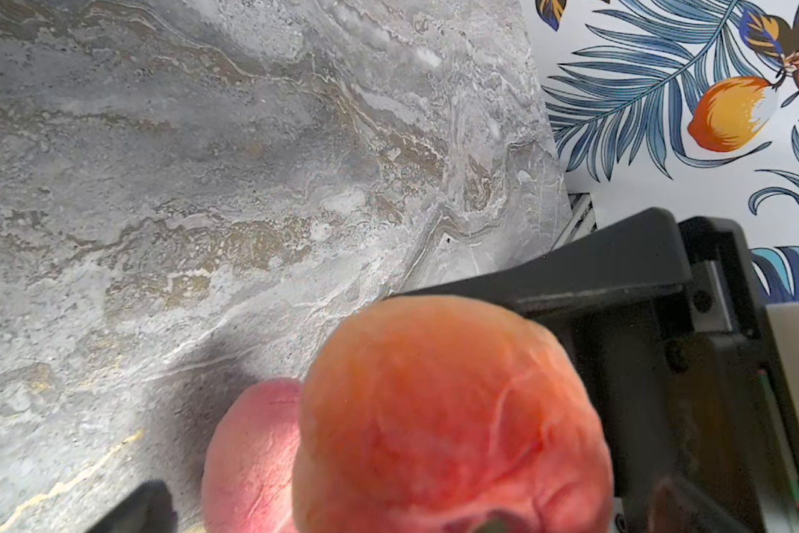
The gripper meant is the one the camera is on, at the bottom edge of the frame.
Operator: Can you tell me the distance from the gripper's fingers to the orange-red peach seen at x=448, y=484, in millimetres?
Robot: 14 mm
